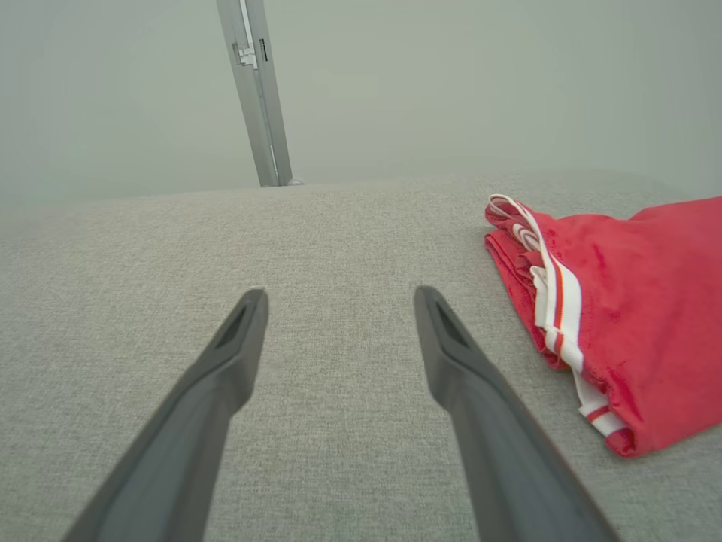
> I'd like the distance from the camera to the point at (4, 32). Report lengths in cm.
58.6
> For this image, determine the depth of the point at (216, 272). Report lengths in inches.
11.3
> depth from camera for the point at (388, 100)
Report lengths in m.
0.691
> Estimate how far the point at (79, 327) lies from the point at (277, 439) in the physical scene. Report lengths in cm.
17.6
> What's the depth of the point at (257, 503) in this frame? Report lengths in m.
0.161
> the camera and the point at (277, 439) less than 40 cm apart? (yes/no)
Yes.
